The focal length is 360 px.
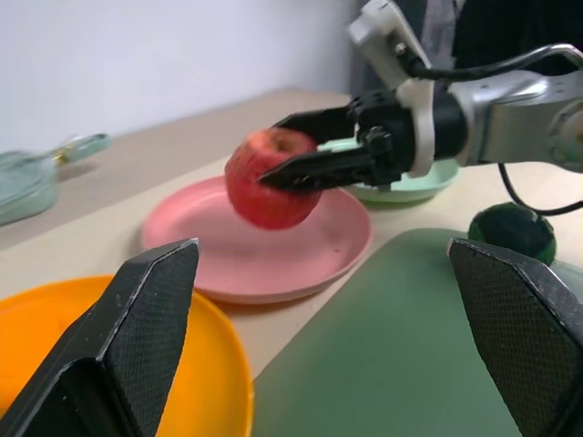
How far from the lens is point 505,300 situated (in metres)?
0.075

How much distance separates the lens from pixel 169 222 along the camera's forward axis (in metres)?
0.326

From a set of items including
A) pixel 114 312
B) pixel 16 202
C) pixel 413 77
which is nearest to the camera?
pixel 114 312

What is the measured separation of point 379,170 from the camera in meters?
0.242

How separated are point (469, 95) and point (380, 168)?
8.1cm

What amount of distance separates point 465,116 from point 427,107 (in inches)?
1.33

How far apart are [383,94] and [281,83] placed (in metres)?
0.641

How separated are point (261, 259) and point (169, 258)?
21.3 cm

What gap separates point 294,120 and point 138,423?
0.252 metres

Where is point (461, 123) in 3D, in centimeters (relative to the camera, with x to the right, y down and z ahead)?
(11.7, -6.6, 24.6)

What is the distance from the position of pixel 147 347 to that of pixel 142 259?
1.9 cm

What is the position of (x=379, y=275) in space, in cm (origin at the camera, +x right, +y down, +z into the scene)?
(7.0, 4.5, 28.6)

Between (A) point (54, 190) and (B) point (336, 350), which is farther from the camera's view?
(A) point (54, 190)

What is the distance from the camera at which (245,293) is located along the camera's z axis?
0.234m

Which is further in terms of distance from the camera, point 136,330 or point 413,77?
point 413,77

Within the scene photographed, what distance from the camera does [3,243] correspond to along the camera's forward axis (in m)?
0.312

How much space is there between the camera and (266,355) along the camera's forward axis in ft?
0.722

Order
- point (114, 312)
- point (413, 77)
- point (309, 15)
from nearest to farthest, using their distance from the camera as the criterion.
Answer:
point (114, 312) → point (413, 77) → point (309, 15)

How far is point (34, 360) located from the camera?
0.207 meters

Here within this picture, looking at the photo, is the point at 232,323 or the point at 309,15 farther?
the point at 309,15

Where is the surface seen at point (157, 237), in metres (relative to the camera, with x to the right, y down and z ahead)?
(-0.113, 0.015, 0.302)

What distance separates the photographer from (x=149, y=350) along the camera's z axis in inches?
2.71

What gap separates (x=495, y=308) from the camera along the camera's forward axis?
7.8cm
